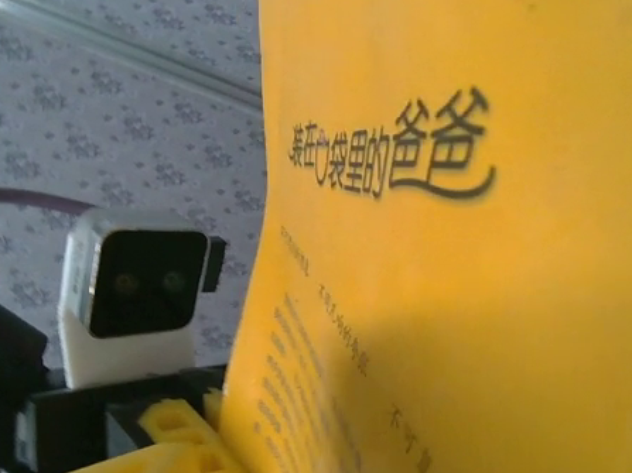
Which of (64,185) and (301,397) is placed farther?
(64,185)

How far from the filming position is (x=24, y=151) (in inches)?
31.93

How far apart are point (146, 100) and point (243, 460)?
0.834 metres

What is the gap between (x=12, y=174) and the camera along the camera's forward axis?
2.609 ft

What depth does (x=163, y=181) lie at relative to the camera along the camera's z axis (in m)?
0.880

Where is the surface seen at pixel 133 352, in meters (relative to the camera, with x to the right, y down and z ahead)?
(-0.069, 0.044, 0.212)

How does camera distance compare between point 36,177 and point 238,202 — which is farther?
point 238,202

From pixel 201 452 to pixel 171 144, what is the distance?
0.796 meters

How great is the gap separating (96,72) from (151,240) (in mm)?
787

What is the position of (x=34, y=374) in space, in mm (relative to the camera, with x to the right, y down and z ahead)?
(-124, 62, 248)

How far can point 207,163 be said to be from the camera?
91.9 centimetres

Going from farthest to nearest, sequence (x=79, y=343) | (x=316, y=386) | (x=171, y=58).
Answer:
(x=171, y=58), (x=79, y=343), (x=316, y=386)

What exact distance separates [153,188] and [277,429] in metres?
0.778

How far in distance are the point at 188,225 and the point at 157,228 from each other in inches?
0.60

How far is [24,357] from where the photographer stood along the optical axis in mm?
248

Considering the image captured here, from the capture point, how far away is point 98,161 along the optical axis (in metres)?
0.849

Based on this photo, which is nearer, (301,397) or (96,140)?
(301,397)

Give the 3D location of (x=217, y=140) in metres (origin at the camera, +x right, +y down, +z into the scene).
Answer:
(-0.164, -0.160, 0.937)

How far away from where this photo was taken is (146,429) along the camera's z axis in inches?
6.82

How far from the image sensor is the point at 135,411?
183mm

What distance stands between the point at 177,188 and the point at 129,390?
2.339 ft

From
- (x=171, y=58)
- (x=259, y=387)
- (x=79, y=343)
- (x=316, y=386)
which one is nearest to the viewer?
(x=316, y=386)

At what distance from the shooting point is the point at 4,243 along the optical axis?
0.767 metres
